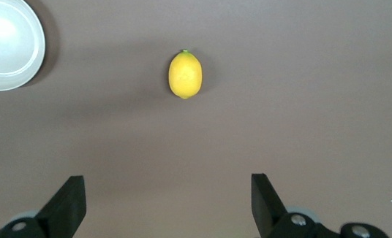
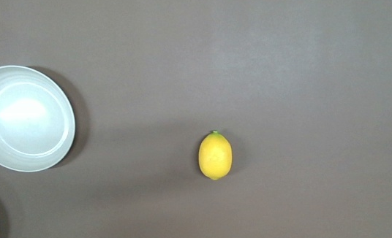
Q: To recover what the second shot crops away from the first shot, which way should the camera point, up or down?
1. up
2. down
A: 2
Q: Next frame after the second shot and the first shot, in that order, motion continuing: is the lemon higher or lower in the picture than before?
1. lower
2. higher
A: 2
